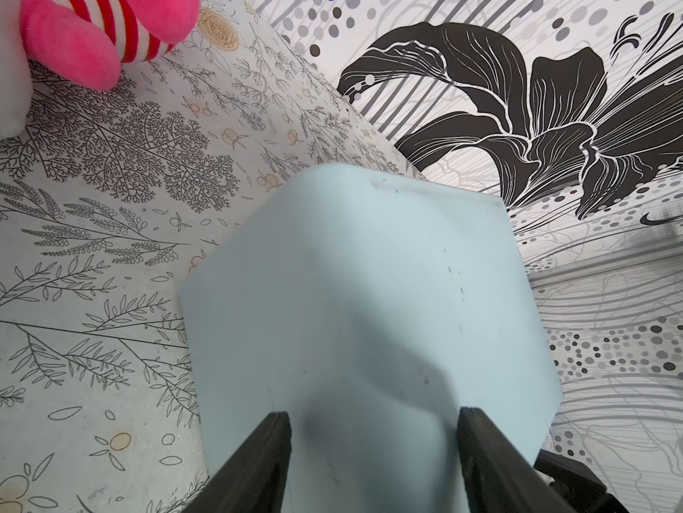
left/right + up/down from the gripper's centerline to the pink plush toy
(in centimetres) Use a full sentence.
To line the gripper up with the pink plush toy, it should move 13.9 centimetres to the left and 11.4 centimetres up.

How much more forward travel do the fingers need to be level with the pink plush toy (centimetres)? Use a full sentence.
Along the tool axis, the pink plush toy sits beyond the tool tip by 10.6 centimetres.

